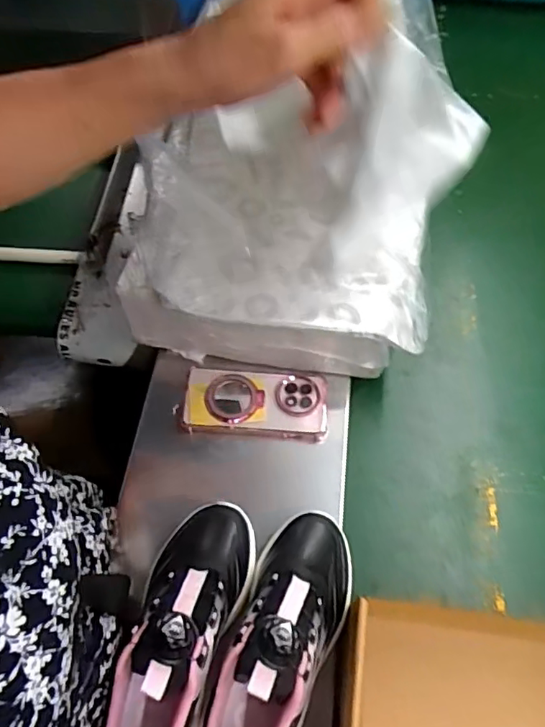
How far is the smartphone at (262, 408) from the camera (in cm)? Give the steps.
Edge pixels: (184, 397), (326, 409)
Actual size across the view ≈ 16.4 cm
Size in pixels = √((326 − 184)² + (409 − 397)²) = 143 px
Focal length ≈ 540 px
Distance = focal length × actual size ÷ size in pixels = 540 × 16.4 ÷ 143 = 61.9 cm
